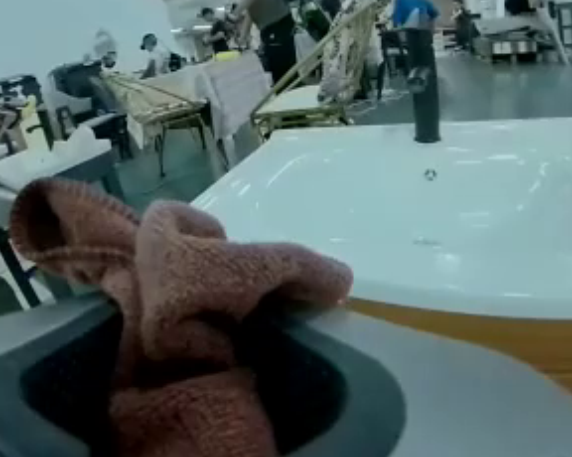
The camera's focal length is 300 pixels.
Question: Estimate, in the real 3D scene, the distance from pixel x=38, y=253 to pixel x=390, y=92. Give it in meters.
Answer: I'd say 3.212m.

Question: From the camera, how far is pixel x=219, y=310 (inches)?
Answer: The depth is 3.6in.

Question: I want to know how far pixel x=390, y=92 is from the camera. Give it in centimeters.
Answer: It's about 280.0cm away.

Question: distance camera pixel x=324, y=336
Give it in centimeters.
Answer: Maybe 8.7cm.

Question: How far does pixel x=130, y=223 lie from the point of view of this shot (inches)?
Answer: Pixel x=130, y=223 sits about 3.8in away.

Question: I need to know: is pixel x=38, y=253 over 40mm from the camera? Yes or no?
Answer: yes

